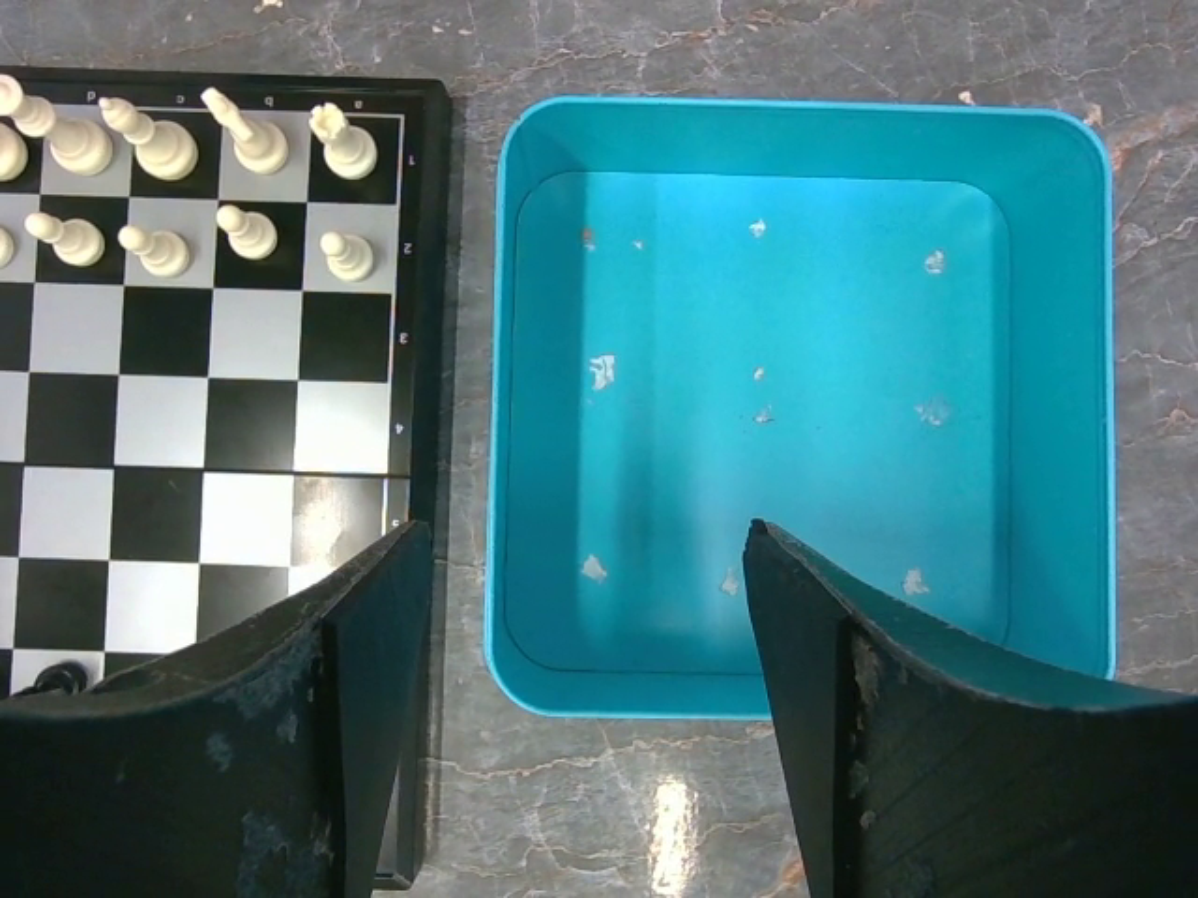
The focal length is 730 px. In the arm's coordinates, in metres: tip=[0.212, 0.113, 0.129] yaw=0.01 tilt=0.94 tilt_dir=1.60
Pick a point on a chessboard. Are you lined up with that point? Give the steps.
Chessboard: at (218, 429)
Spot straight below the gripper: (594, 519)
Error right in the image ~ -0.131 m
Error up in the image ~ 0.033 m
Image right, in the arm's axes = (cos(yaw), sin(yaw)) = (cos(0.01), sin(0.01)) = (1.000, 0.010)
Image up, in the arm's axes = (-sin(yaw), cos(yaw)) = (-0.010, 1.000)
Move = error right * image right + error up * image up = -0.131 * (1.000, 0.010) + 0.033 * (-0.010, 1.000) = (-0.131, 0.032) m
New position = tip + move = (0.212, 0.113) + (-0.131, 0.032) = (0.081, 0.145) m
Length of the move = sqrt((-0.131)**2 + 0.032**2) = 0.135 m
Lined up (within 0.02 m)? 0.135 >= 0.02, so no
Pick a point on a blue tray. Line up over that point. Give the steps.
Blue tray: at (820, 318)
Spot straight below the gripper: (594, 519)
Error right in the image ~ 0.084 m
Error up in the image ~ 0.073 m
Image right, in the arm's axes = (cos(yaw), sin(yaw)) = (cos(0.01), sin(0.01)) = (1.000, 0.010)
Image up, in the arm's axes = (-sin(yaw), cos(yaw)) = (-0.010, 1.000)
Move = error right * image right + error up * image up = 0.084 * (1.000, 0.010) + 0.073 * (-0.010, 1.000) = (0.083, 0.074) m
New position = tip + move = (0.212, 0.113) + (0.083, 0.074) = (0.295, 0.187) m
Length of the move = sqrt(0.083**2 + 0.074**2) = 0.111 m
Lined up to begin with (within 0.02 m)? 0.111 >= 0.02, so no
